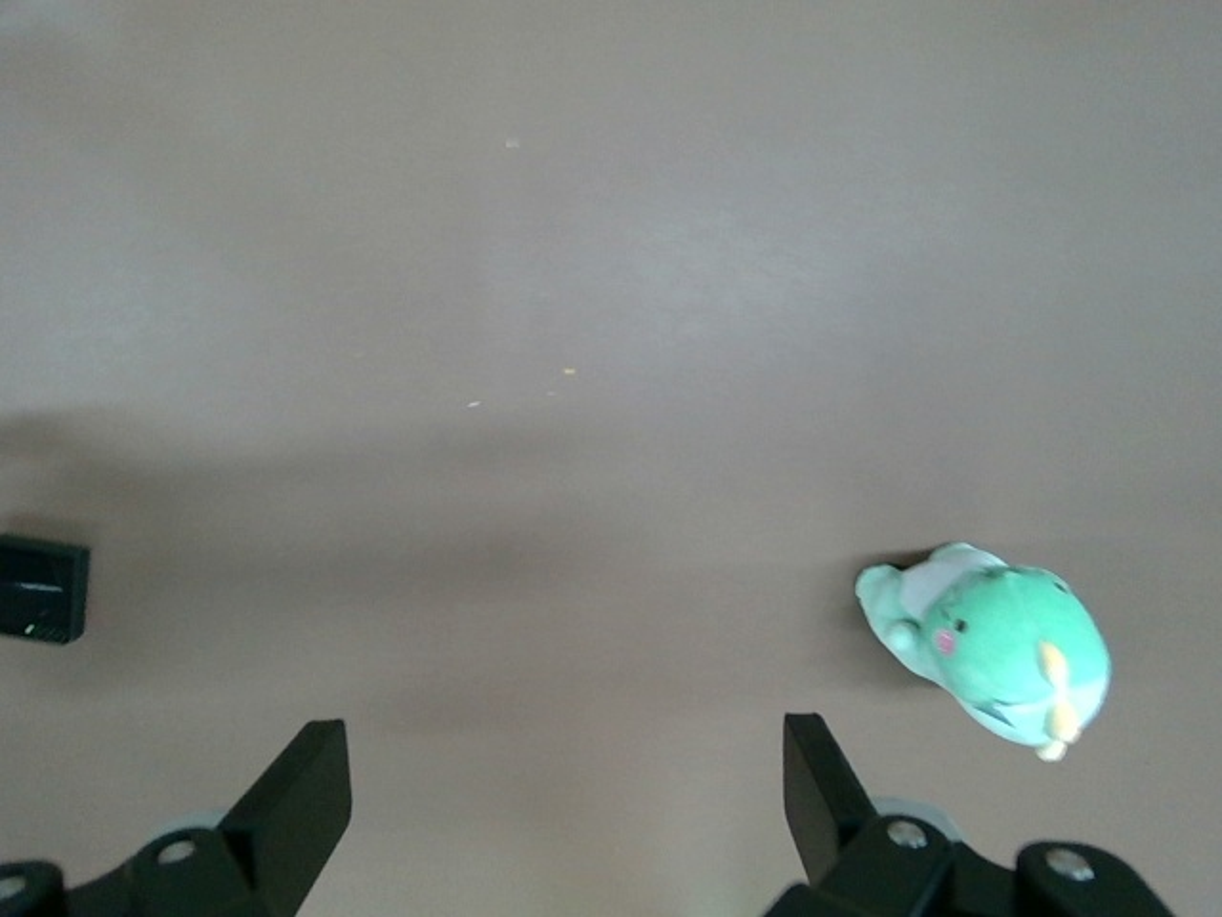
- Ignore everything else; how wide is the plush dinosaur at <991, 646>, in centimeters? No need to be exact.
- Just about 10 centimeters.
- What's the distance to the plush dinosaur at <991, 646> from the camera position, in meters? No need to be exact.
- Maybe 0.44 meters.
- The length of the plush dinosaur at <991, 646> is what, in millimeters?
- It's about 153 millimeters long.
